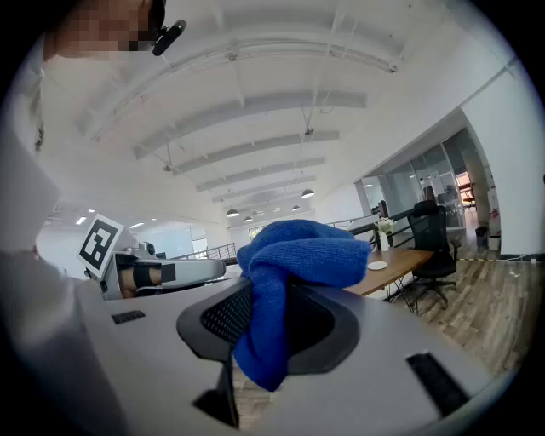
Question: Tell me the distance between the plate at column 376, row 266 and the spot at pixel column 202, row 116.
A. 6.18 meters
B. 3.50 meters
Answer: B

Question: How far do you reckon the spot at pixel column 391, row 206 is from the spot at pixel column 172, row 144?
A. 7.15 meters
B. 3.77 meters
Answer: A

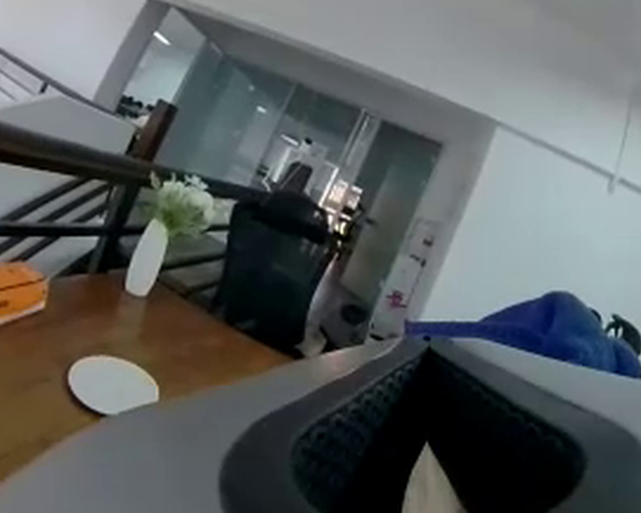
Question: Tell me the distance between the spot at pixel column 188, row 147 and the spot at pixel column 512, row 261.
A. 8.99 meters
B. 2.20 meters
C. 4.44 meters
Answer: C

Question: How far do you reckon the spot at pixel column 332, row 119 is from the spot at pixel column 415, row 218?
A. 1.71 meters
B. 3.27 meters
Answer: A

